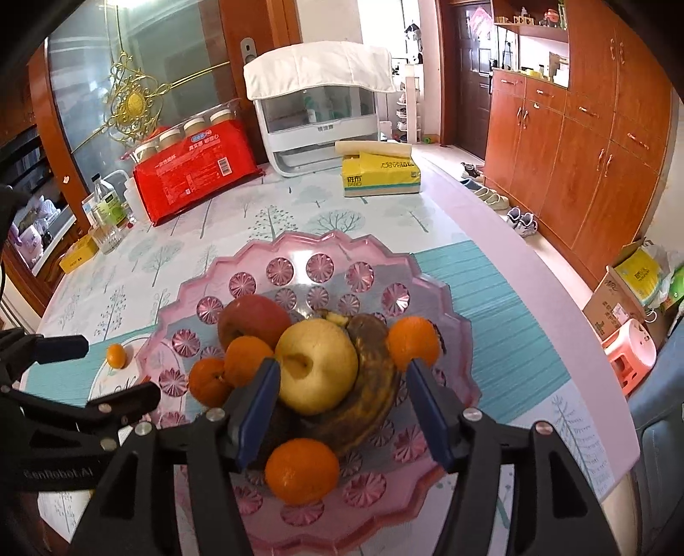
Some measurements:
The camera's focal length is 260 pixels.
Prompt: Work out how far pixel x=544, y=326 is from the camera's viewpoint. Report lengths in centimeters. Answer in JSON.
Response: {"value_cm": 22.9}

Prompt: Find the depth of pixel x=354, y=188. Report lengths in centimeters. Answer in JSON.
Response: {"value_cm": 42.4}

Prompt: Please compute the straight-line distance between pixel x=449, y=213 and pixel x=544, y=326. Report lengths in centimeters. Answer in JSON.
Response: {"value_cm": 23.1}

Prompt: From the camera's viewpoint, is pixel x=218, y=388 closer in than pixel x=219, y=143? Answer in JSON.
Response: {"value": true}

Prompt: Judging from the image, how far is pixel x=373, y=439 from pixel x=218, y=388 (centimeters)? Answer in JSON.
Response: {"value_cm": 12.5}

